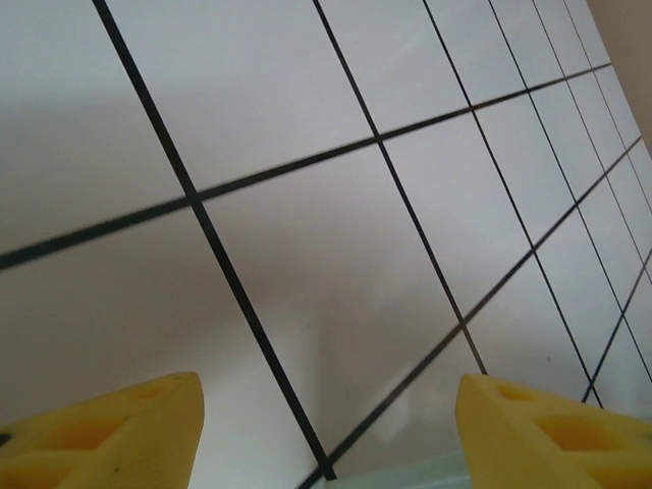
Out of point x=71, y=438 and point x=36, y=61, closest to the camera is point x=71, y=438.
Relative to the camera, point x=589, y=431 sits at a depth of 70 millimetres.
As the crow flies, point x=71, y=438 to point x=312, y=445 is 84 millimetres.
The distance between the lens and point x=152, y=273 is 118 millimetres.
